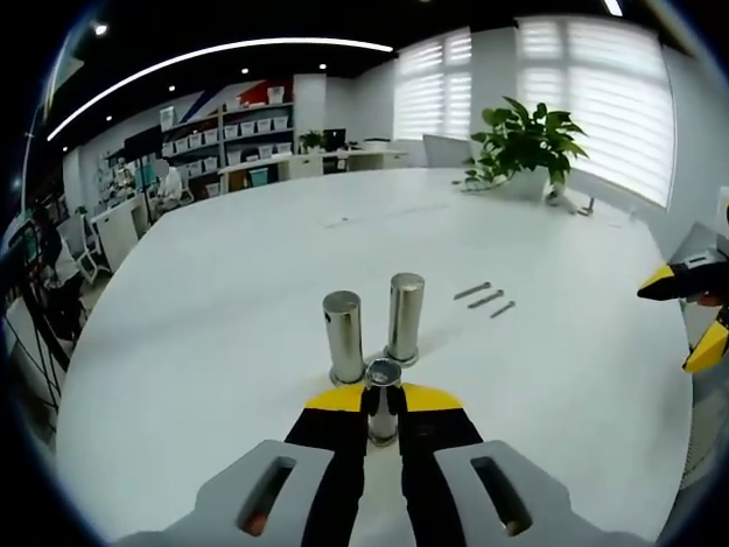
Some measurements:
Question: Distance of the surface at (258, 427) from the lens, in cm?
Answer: 12.1 cm

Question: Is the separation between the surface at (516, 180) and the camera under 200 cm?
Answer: Yes

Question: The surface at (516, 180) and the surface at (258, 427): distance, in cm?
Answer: 87.9 cm

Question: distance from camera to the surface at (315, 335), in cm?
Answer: 19.4 cm

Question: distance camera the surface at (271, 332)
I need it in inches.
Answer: 7.7 in

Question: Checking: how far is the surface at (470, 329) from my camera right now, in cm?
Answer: 19.2 cm

